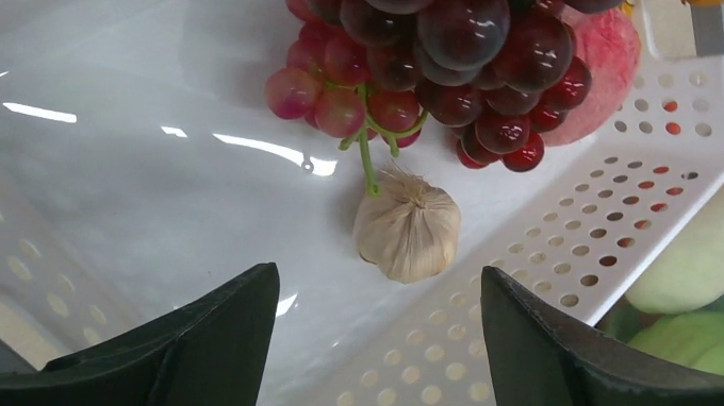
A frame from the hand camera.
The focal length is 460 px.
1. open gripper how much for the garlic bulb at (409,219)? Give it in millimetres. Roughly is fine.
47 mm
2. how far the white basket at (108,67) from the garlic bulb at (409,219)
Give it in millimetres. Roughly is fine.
123 mm
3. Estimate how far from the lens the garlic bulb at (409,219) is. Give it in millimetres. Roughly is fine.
193 mm
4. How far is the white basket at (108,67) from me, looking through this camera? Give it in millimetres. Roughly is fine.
157 mm
